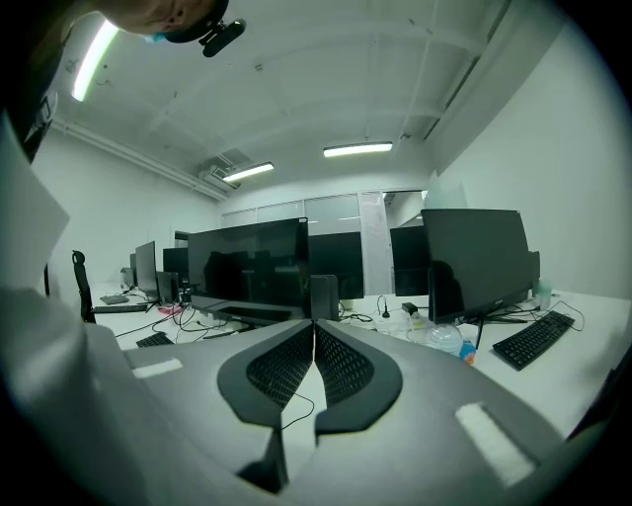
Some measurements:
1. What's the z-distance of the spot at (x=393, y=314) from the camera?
Approximately 664 millimetres
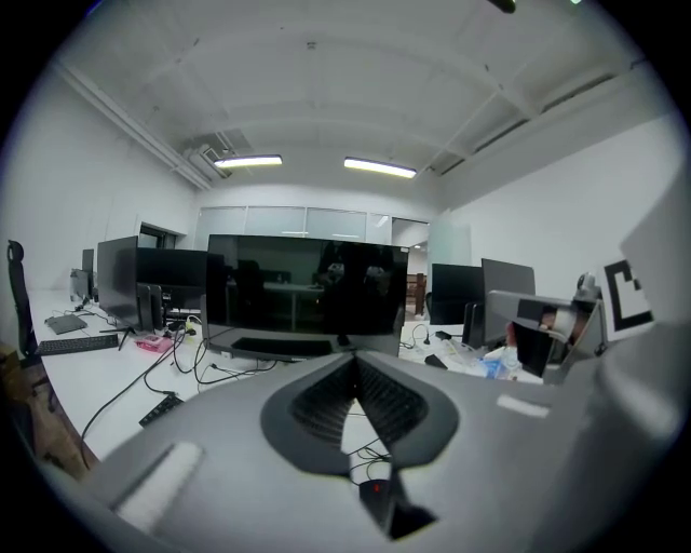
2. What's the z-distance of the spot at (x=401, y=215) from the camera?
Approximately 3025 millimetres
